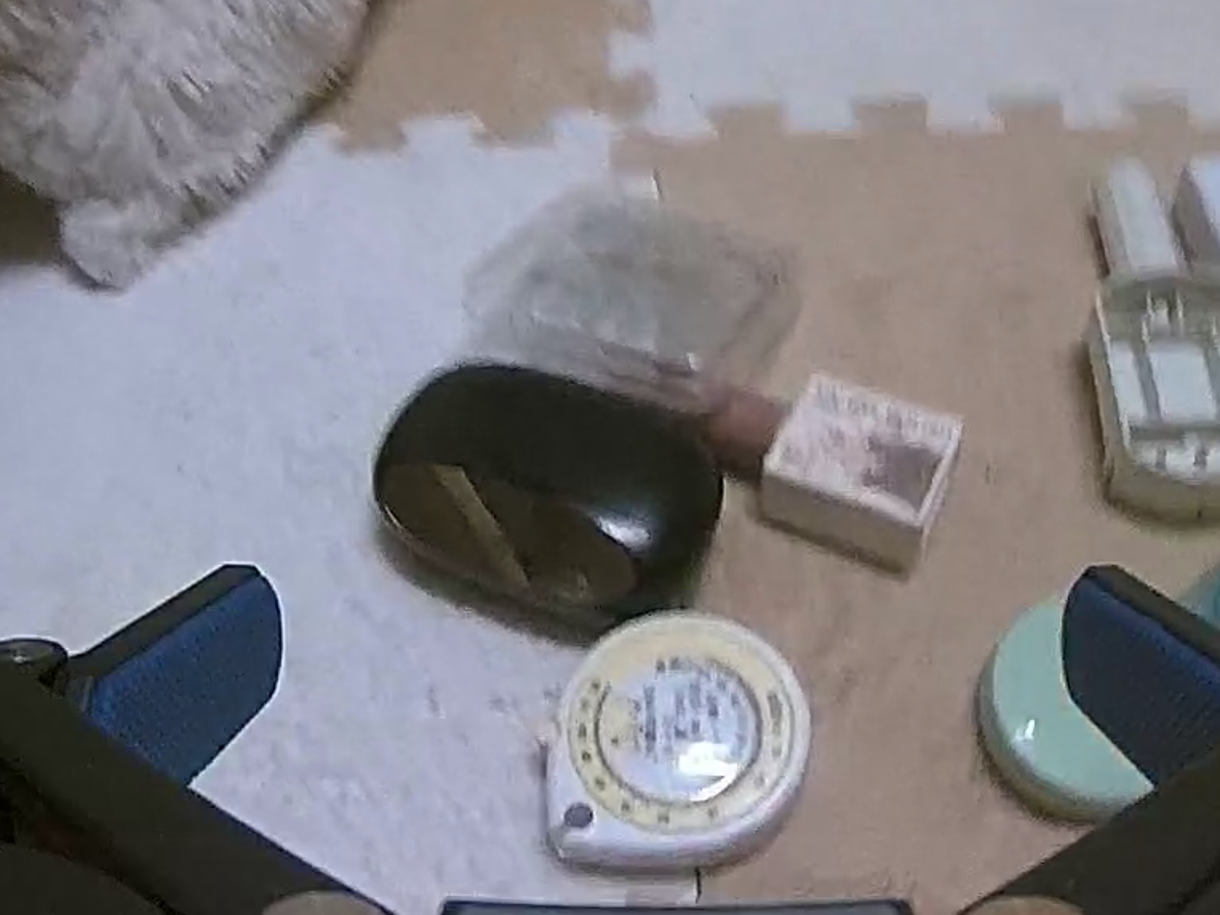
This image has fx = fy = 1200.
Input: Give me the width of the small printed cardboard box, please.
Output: approx. 41 mm
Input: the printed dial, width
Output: approx. 53 mm
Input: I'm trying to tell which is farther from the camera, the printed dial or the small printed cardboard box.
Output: the small printed cardboard box
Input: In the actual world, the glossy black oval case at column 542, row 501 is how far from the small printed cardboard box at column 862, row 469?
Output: approx. 72 mm
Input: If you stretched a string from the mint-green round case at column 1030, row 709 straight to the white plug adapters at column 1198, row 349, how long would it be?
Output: approx. 110 mm
